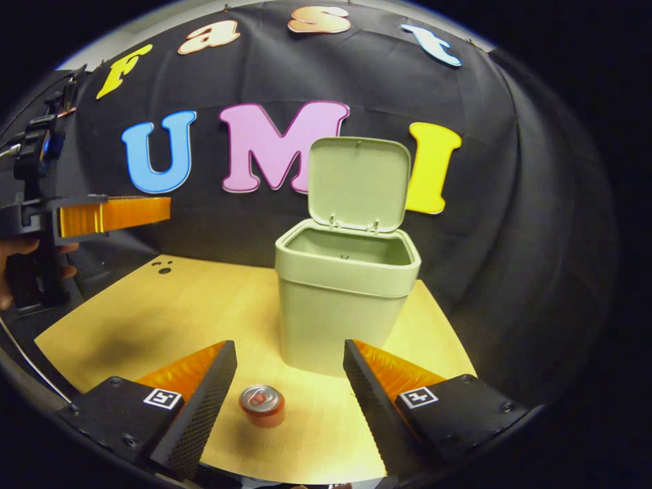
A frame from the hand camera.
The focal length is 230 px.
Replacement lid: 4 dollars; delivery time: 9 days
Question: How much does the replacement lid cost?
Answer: The replacement lid costs 4 dollars.

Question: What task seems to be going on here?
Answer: Putting a can in a bin

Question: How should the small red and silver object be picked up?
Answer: Grip it gently around its sides so that it doesn't get dented or tip over.

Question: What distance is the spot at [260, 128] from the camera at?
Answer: 49.4 centimeters

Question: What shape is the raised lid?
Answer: The lid is roughly square with rounded corners.

